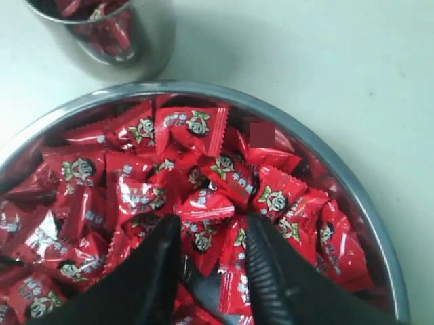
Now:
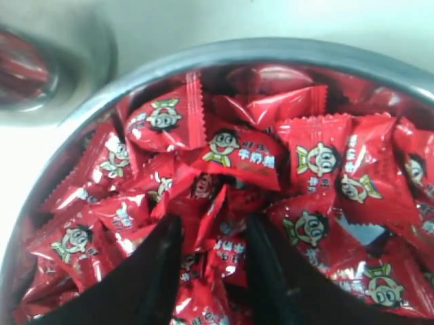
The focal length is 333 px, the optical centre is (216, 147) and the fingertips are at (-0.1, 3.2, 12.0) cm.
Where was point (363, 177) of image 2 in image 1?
[294, 224]
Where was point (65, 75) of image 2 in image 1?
[137, 54]
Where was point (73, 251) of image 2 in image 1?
[76, 176]
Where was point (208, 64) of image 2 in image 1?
[241, 106]
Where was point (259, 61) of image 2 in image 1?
[272, 122]
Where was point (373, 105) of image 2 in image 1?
[321, 185]
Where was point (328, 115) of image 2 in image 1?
[294, 178]
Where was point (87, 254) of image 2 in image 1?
[84, 183]
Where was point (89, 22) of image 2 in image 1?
[171, 27]
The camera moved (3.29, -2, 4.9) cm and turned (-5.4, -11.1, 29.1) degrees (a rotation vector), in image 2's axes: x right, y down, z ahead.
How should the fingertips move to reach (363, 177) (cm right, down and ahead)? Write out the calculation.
Match in image 1: (294, 224)
Lens distortion: small
Without the rotation = (294, 224) rotated by (5.4, 11.1, -29.1) degrees = (385, 130)
Parallax in y = 130 - 177 = -47 px
Pixels from centre = 130 - 147 = -17 px
Depth = (focal length · move down - pixels from centre · move ahead) / parallax = (333 · (-2) - (-17) · 4.9) / (-47) = (-666 - (-83.3)) / (-47) = -582.7 / (-47) = 12.4 cm
Right of the camera = (x - centre x) · depth / focal length = (363 - 216) · 12.4 / 333 = 5.5 cm
Down from the camera = (y - centre y) · depth / focal length = (177 - 147) · 12.4 / 333 = 1.1 cm
Offset = (right, down, depth) - fingertips = (5.5, 1.1, 12.4) - (-0.1, 3.2, 12.0) = (5.6, -2.1, 0.4) cm
Between the fingers? no
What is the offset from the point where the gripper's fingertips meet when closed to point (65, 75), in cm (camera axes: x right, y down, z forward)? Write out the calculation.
Match in image 1: (137, 54)
Lens distortion: small
Without the rotation = (137, 54) rotated by (5.4, 11.1, -29.1) degrees = (157, 59)
Parallax in x = 157 - 65 = 92 px
Pixels from centre = 157 - 216 = -59 px
Depth = (focal length · move right - pixels from centre · move ahead) / parallax = (333 · 3.29 - (-59) · 4.9) / 92 = (1095.57 - (-289.1)) / 92 = 1384.67 / 92 = 15.1 cm
Right of the camera = (x - centre x) · depth / focal length = (65 - 216) · 15.1 / 333 = -6.8 cm
Down from the camera = (y - centre y) · depth / focal length = (75 - 147) · 15.1 / 333 = -3.3 cm
Offset = (right, down, depth) - fingertips = (-6.8, -3.3, 15.1) - (-0.1, 3.2, 12.0) = (-6.7, -6.5, 3.1) cm
Between the fingers? no
